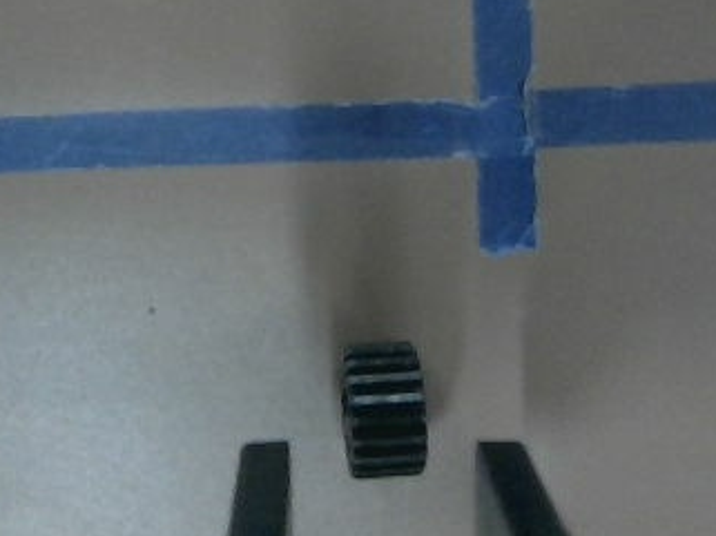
- fingers to the tiny black toothed bearing gear near x=386, y=405 forward along the gripper's pointing direction (centimeters): 1.0
- left-right and up-down from the gripper's centerline to the tiny black toothed bearing gear near x=386, y=405 (centimeters; positive means left and up): -0.1, 1.2
